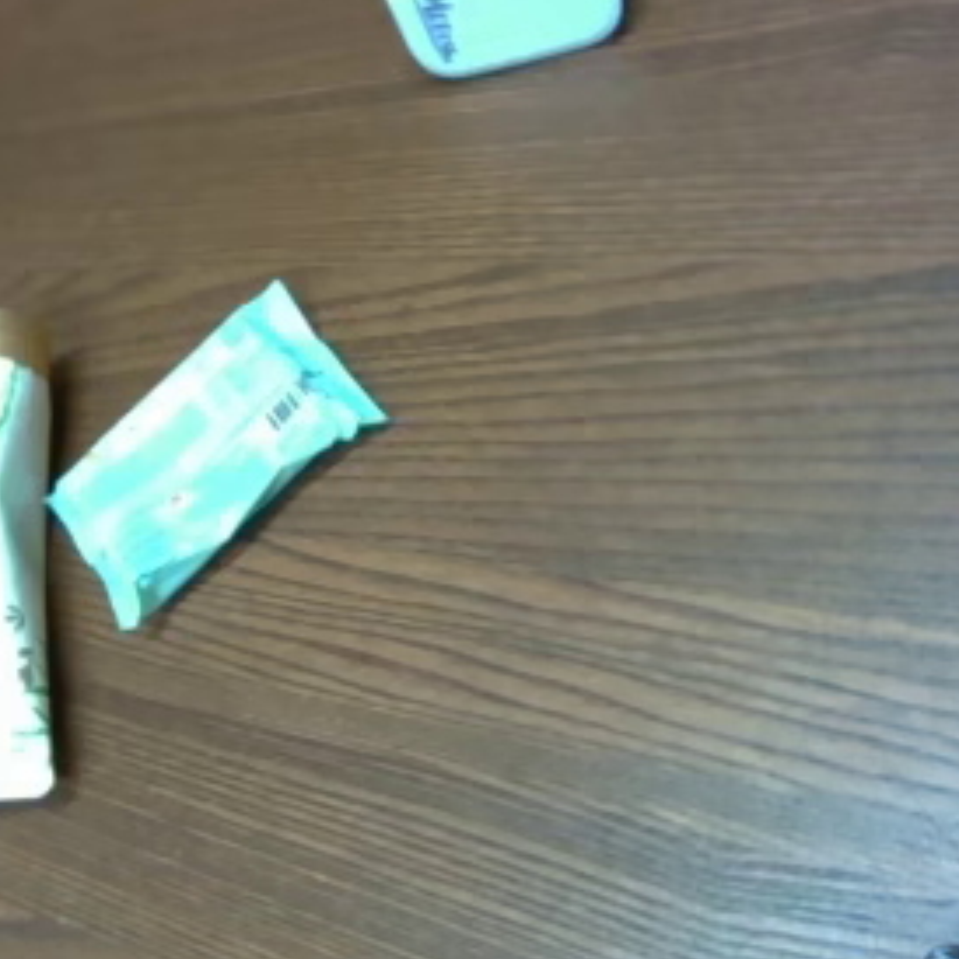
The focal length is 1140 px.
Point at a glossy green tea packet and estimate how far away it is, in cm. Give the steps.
Location: (264, 400)
Endpoints: (85, 551), (332, 350)
Span in the image = sqrt((332 - 85)^2 + (551 - 350)^2) = 318 px
Physical span ≈ 12.5 cm
Distance from the camera = focal length * physical span / span in the image = 1140 * 12.5 / 318 = 44.8 cm
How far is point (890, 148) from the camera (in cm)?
37.4
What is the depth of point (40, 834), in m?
0.45
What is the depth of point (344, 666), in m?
0.41
